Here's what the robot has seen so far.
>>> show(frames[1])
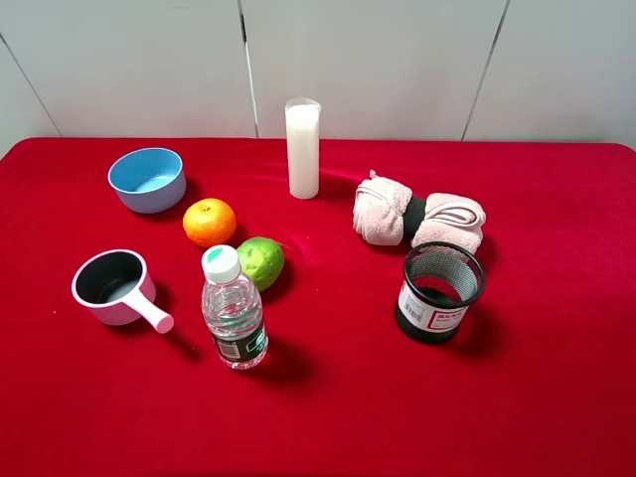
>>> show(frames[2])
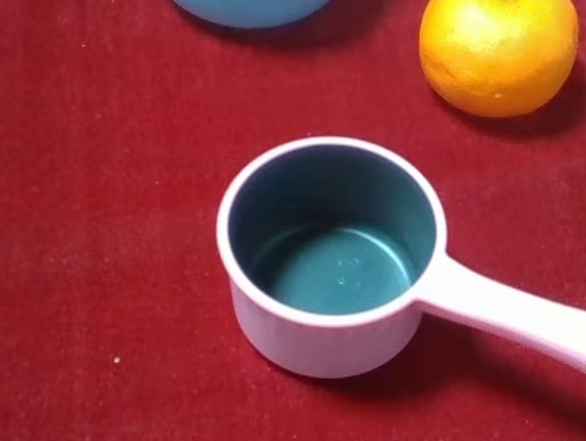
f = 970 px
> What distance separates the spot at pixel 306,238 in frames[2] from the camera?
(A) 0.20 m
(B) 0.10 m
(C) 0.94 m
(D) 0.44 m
D
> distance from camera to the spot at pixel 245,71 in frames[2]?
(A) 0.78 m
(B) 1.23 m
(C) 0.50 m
C
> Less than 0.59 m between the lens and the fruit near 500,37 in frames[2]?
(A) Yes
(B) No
A
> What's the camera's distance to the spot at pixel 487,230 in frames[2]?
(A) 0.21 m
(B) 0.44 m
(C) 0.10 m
B
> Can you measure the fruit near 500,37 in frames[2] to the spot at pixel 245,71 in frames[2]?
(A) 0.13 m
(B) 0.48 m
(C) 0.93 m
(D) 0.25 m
A
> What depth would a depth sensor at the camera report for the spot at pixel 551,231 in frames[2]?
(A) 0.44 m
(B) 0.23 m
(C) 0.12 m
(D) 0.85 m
A
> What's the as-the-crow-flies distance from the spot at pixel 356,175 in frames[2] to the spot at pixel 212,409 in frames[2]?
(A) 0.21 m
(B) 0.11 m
B
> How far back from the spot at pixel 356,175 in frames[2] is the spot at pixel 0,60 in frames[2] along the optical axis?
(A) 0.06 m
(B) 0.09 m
B
